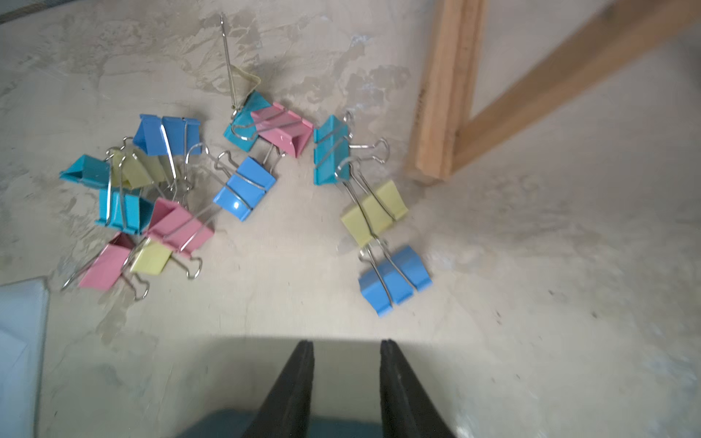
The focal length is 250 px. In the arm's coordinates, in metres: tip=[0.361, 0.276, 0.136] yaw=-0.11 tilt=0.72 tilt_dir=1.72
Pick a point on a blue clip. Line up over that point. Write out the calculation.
Blue clip: at (394, 278)
Spot straight below the gripper: (377, 314)
Offset right in the image ≈ 0.015 m
Offset up in the image ≈ 0.027 m
Image right, in the arm's axes = (cos(yaw), sin(yaw)) = (cos(-0.11), sin(-0.11)) = (0.994, -0.110)
Image up, in the arm's axes = (-sin(yaw), cos(yaw)) = (0.110, 0.994)
Move = offset right × image right + offset up × image up = 0.015 × (0.994, -0.110) + 0.027 × (0.110, 0.994) = (0.018, 0.025) m
Target = tip + move = (0.361, 0.276) + (0.018, 0.025) = (0.379, 0.301) m
Distance to move = √(0.018² + 0.025²) = 0.031 m
Lined up before the move (within 0.02 m)? 0.031 ≥ 0.02, so no
